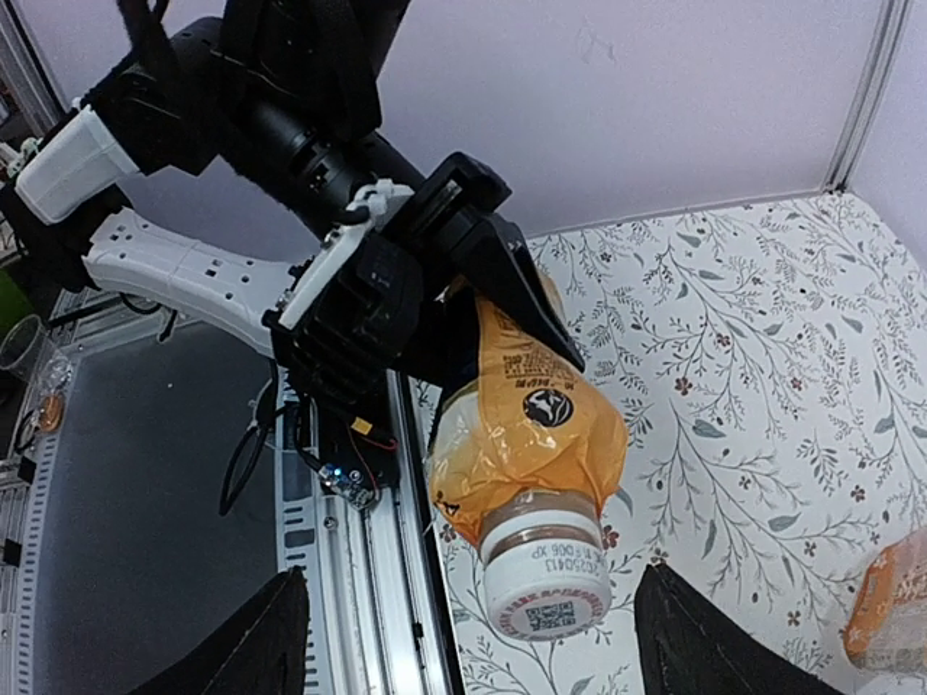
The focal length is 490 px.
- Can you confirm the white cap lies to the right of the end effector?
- yes
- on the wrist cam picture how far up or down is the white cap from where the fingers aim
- 1 mm up
